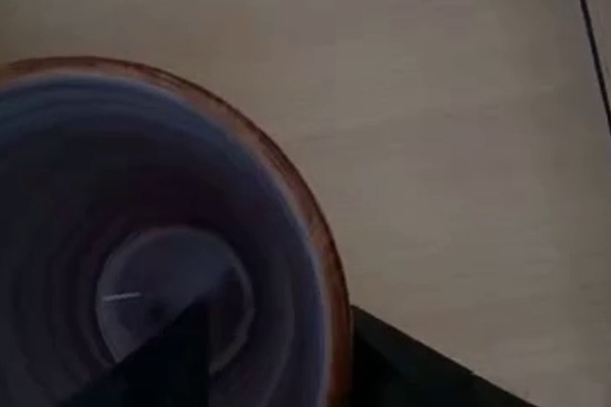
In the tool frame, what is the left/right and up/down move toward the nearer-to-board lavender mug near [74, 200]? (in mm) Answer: 46 to the left, 21 up
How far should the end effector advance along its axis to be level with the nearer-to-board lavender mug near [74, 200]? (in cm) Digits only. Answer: 2.4
